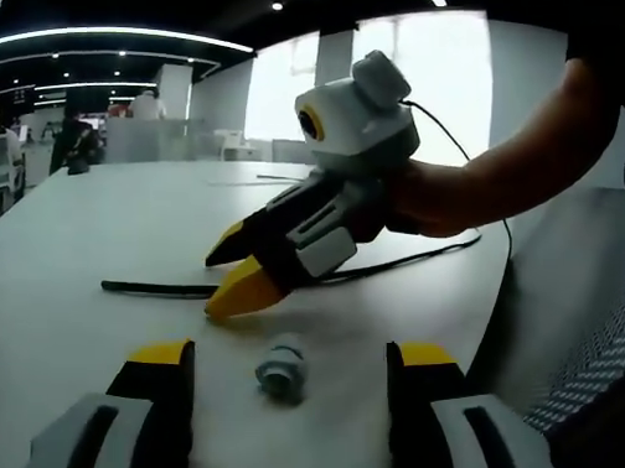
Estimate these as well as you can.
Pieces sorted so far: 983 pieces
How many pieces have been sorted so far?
So far, 983 pieces have been sorted.
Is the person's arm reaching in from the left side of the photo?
No, it reaches in from the right.
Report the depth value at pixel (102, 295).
14.5 cm from the camera.
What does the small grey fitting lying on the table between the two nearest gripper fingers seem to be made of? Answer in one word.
Plastic
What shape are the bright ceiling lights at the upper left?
They are long, thin strips that look curved in this view.
